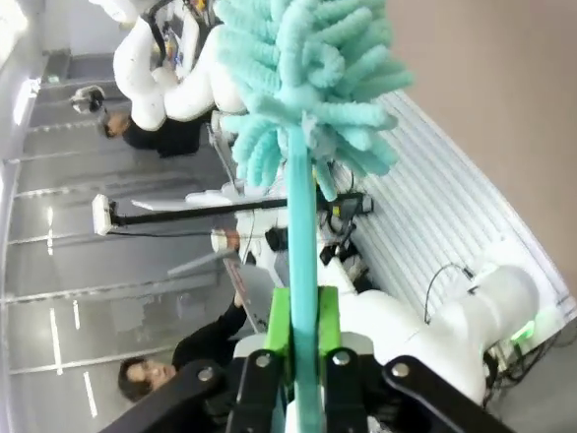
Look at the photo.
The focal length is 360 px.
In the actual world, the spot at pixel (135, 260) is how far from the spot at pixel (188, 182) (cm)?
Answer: 126.5 cm
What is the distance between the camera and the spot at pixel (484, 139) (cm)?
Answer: 52.1 cm
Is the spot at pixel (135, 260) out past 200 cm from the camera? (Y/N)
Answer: Y
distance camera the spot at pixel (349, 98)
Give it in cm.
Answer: 12.9 cm
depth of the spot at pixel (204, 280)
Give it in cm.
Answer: 339.6 cm
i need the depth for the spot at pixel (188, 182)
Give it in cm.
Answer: 409.6 cm
